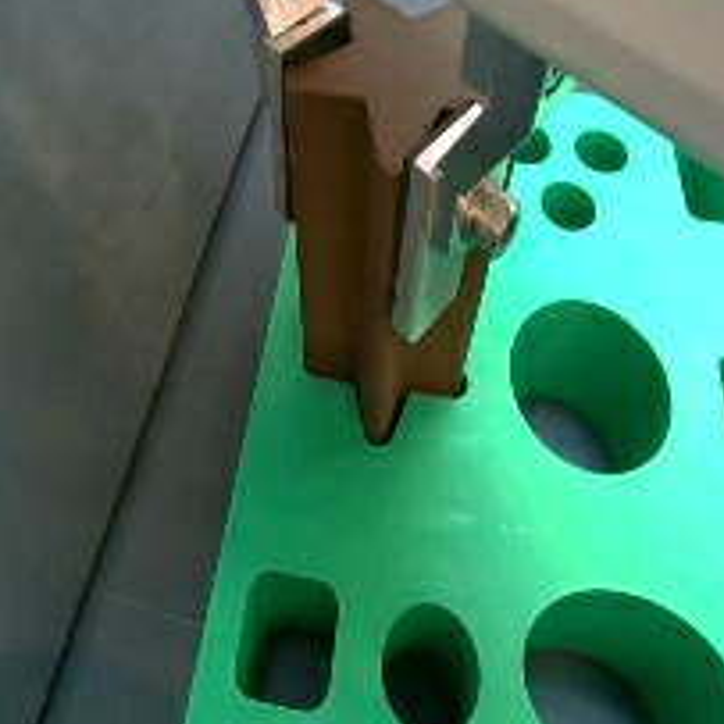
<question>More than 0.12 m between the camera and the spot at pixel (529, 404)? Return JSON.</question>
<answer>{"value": true}</answer>
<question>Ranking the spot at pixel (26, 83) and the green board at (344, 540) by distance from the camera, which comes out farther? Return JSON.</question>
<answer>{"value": "spot at pixel (26, 83)"}</answer>
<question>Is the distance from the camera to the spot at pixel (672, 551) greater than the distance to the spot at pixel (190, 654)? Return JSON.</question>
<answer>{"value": false}</answer>
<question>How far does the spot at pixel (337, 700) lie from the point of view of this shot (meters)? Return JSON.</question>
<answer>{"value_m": 0.142}</answer>
